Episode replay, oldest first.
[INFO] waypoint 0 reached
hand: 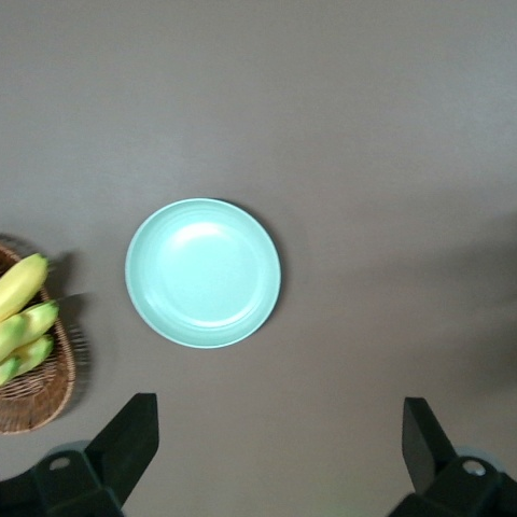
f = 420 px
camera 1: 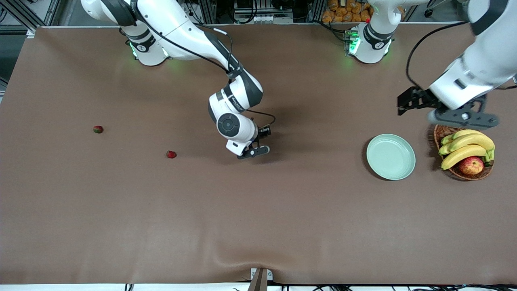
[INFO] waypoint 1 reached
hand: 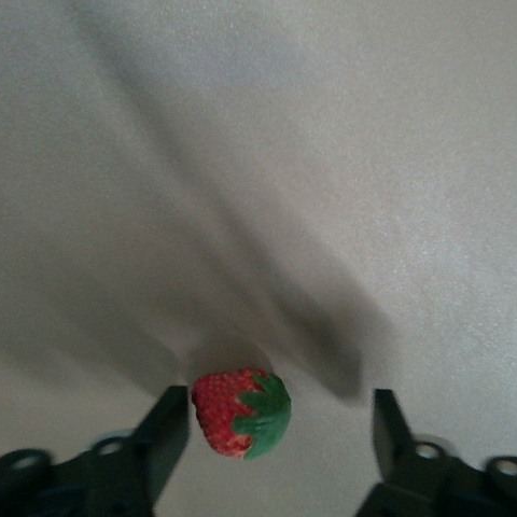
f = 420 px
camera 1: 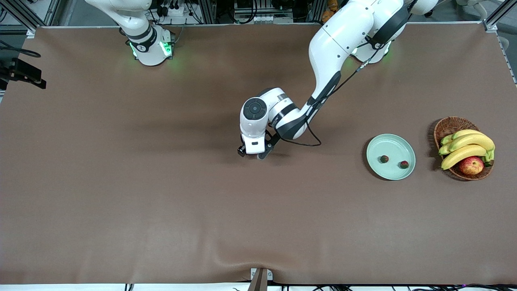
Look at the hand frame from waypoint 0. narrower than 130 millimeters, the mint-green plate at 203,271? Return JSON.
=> {"estimate": false}
